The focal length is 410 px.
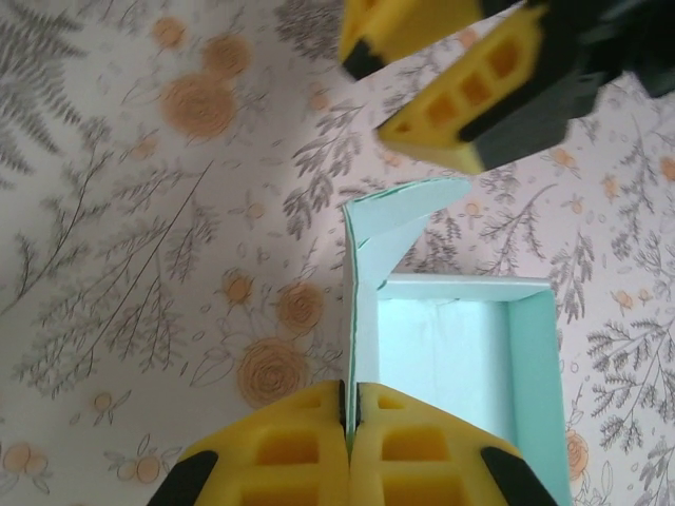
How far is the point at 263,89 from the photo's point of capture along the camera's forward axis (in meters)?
0.273

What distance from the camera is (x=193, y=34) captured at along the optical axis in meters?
0.271

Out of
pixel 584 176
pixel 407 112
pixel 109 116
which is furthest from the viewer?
pixel 584 176

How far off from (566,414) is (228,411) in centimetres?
21.7

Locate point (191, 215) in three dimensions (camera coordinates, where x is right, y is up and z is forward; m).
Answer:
(-0.089, 0.023, 0.245)

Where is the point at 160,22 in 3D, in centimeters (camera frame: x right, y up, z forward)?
(-11.9, 15.2, 26.7)

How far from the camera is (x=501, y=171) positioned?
0.986 feet

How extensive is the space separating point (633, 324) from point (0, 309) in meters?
0.401

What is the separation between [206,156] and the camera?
0.255 m

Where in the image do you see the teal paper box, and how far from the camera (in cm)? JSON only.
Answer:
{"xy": [454, 358], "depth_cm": 25.3}

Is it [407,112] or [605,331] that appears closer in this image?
[407,112]

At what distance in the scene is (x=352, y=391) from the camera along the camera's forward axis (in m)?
0.076

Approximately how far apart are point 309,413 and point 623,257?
1.055ft

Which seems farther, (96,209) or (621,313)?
(621,313)

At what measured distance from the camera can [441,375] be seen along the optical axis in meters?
0.250

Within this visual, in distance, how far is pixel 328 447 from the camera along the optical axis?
6.4 centimetres

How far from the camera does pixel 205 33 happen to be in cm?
27.3

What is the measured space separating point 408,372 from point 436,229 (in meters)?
0.097
